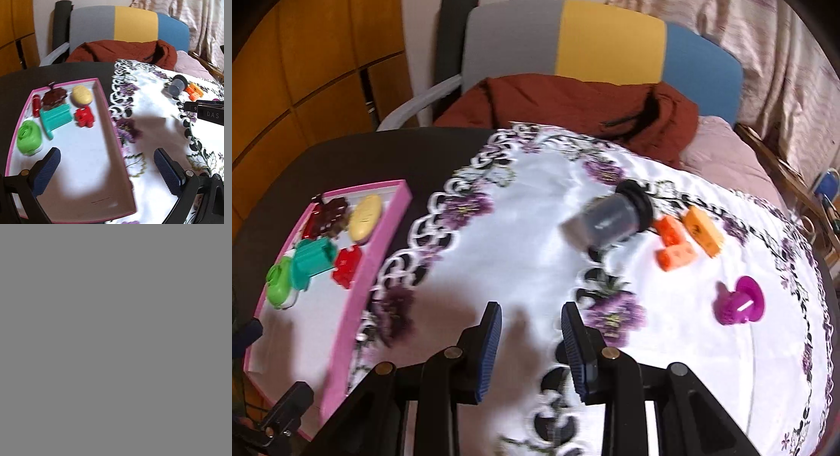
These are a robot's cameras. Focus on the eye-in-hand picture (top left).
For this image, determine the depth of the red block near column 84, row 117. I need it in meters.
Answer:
The red block near column 84, row 117 sits about 0.219m away.
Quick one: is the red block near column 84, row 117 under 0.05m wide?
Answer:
yes
